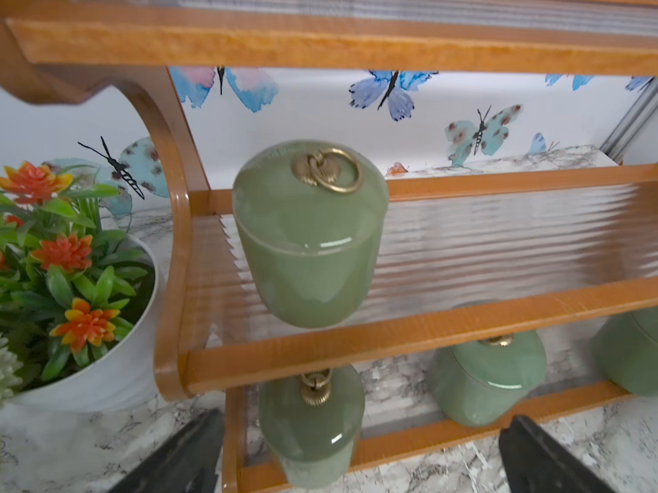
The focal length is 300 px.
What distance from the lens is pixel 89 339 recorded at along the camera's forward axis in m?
0.214

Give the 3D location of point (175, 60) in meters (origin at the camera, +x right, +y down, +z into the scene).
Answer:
(-0.043, -0.049, 0.091)

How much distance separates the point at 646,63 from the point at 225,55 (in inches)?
6.09

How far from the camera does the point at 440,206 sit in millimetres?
257

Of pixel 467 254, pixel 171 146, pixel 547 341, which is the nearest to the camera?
pixel 171 146

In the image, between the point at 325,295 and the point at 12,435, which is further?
the point at 12,435

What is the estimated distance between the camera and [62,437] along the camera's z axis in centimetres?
28.6

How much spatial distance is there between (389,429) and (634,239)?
280 millimetres

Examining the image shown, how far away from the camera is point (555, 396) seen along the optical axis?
0.923 ft

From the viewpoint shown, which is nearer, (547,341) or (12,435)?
(12,435)

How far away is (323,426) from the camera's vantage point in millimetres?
195

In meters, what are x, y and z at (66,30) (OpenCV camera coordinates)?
(-0.066, -0.051, 0.085)

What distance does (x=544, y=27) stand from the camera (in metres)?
0.108

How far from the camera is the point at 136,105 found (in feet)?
0.538

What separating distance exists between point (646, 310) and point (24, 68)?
418 millimetres

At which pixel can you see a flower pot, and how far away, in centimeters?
[105,381], 22.6 centimeters

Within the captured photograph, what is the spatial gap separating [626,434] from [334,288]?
377mm

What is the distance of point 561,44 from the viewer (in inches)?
3.90
